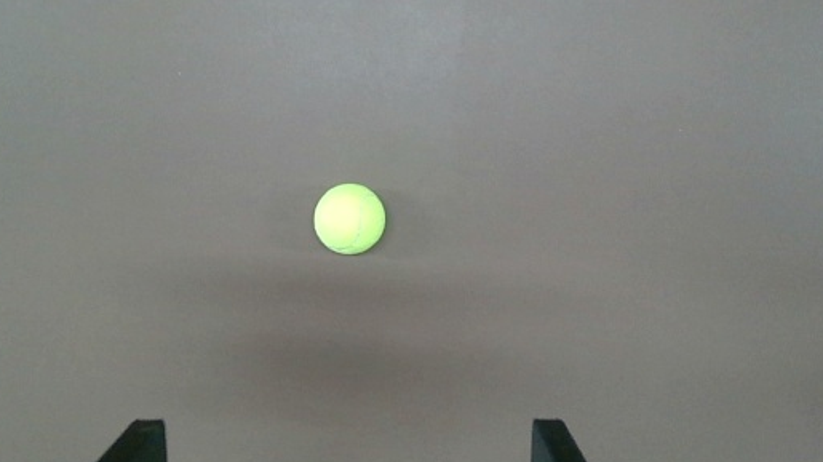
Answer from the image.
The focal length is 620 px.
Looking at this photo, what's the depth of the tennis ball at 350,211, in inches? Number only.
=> 22.1
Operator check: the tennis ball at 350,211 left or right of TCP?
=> left
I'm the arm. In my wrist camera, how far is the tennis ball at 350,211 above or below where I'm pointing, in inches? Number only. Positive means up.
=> 0.5
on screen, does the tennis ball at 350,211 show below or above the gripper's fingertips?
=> above
